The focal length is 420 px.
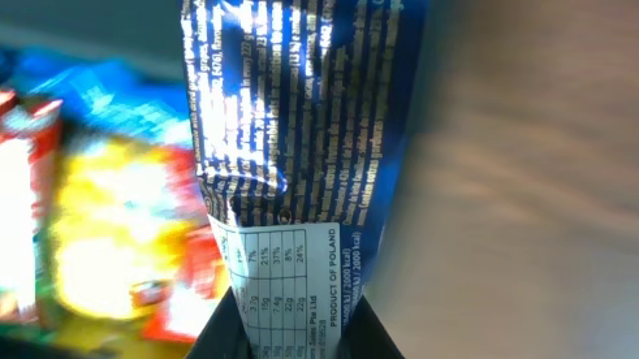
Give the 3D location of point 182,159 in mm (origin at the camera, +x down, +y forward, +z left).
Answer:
(-10, 200, 66)

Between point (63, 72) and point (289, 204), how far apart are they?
15.7cm

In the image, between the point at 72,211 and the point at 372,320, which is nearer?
the point at 372,320

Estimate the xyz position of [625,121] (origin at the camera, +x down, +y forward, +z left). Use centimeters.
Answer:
(-2.8, 21.2, -14.6)

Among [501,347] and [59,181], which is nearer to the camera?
[59,181]

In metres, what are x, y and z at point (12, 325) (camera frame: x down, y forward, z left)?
(0.078, 0.216, 0.164)

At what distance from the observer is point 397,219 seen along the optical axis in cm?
24.5

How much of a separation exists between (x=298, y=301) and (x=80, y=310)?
0.211m

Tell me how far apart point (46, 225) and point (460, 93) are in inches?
8.43

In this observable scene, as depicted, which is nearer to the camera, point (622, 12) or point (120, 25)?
point (120, 25)

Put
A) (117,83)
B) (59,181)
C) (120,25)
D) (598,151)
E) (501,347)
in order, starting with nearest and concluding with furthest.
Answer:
(120,25) < (117,83) < (59,181) < (598,151) < (501,347)

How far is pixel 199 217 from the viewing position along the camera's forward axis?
0.209 metres

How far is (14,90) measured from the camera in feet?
0.567

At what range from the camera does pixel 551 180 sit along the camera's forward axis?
8.93 inches

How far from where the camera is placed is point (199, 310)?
21.5 cm

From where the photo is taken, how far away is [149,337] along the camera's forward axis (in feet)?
0.773

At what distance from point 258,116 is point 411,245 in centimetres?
20.1

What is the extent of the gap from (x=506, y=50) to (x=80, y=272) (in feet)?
0.799

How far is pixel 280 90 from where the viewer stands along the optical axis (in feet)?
0.208

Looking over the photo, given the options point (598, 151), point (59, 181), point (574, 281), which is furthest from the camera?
point (574, 281)

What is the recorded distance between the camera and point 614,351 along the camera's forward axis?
26.6 centimetres

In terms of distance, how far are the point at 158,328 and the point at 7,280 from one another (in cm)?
8.0

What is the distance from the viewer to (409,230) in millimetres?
247
